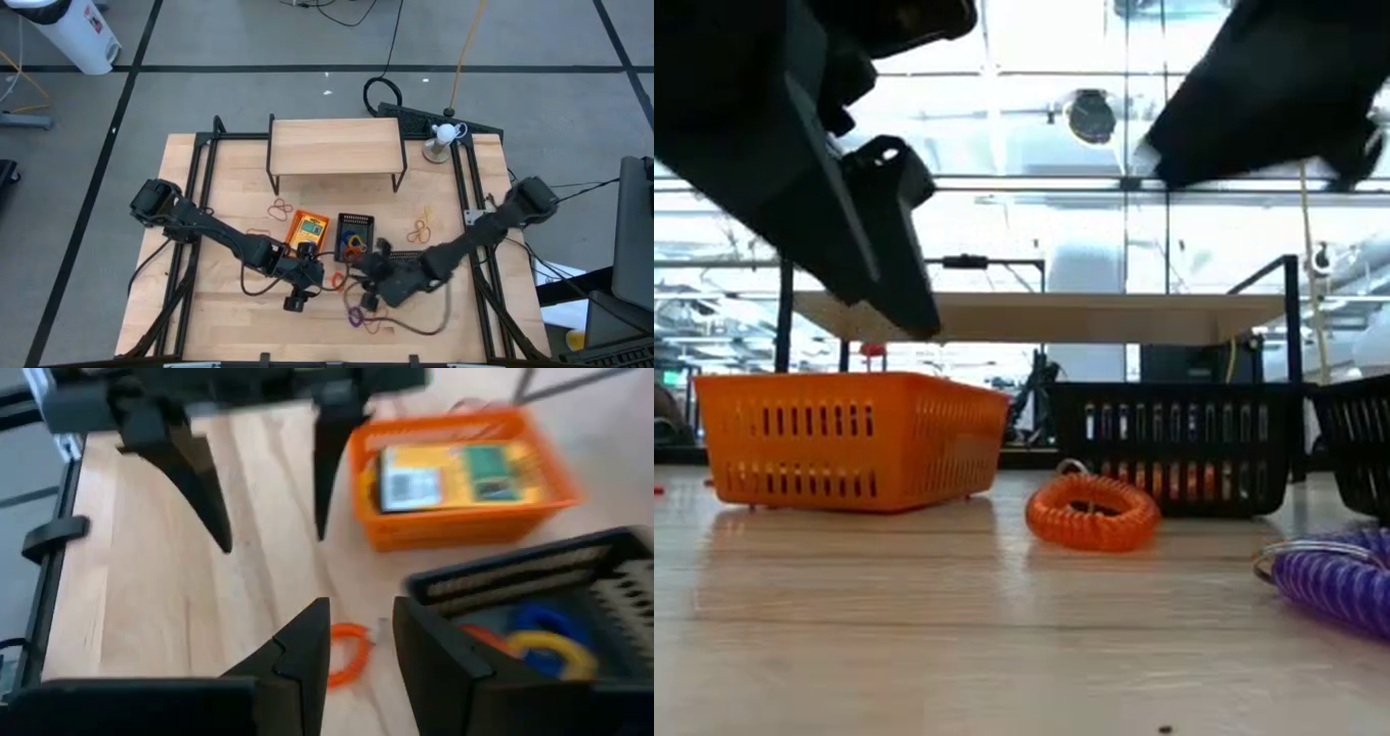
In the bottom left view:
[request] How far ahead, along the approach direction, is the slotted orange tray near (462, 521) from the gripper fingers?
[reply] 12.6 centimeters
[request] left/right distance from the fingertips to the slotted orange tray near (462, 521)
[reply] 8.3 centimeters to the right
